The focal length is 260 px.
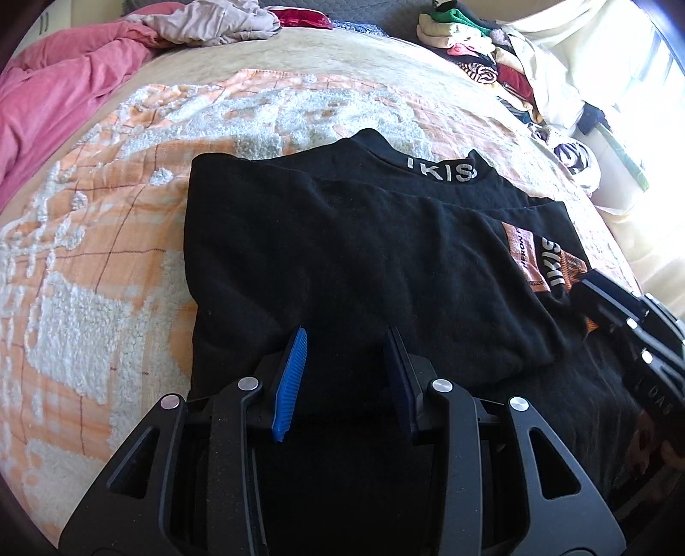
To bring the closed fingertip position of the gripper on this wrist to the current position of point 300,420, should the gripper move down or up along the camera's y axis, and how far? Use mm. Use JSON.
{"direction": "down", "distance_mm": 29}

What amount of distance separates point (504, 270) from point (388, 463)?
0.475ft

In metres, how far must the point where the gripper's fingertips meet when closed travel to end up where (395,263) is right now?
0.051

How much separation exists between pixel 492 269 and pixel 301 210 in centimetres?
13.1

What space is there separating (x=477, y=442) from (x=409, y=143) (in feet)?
0.932

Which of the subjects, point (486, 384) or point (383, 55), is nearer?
point (486, 384)

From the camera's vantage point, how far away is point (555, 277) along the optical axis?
0.578 ft

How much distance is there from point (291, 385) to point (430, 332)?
0.076 m

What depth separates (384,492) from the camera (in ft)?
0.280

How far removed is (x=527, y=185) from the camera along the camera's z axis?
11.50 inches

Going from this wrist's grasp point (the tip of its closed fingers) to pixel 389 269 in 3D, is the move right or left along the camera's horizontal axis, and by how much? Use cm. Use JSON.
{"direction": "right", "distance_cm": 2.5}

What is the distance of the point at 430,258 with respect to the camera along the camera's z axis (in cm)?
15.0

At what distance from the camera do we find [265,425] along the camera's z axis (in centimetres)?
6.2

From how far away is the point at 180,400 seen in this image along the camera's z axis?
0.065m

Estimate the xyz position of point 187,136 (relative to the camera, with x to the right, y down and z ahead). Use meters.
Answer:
(-0.140, -0.124, 0.186)

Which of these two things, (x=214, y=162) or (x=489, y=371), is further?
(x=214, y=162)

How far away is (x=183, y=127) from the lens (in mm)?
206

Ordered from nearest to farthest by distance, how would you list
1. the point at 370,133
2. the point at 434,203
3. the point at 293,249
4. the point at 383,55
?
the point at 293,249
the point at 434,203
the point at 370,133
the point at 383,55

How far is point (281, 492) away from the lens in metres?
0.079

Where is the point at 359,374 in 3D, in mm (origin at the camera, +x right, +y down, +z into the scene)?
(8, 46, 112)

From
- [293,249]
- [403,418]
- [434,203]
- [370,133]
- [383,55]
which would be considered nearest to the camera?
[403,418]

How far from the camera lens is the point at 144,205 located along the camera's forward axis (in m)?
0.150

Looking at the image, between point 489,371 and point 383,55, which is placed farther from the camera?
point 383,55

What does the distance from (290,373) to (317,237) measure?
72mm

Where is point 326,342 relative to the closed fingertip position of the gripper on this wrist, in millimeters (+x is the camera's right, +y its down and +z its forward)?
(-7, -3, -15)

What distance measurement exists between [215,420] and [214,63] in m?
0.636

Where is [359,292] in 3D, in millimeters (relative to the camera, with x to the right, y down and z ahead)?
(9, 10, 127)
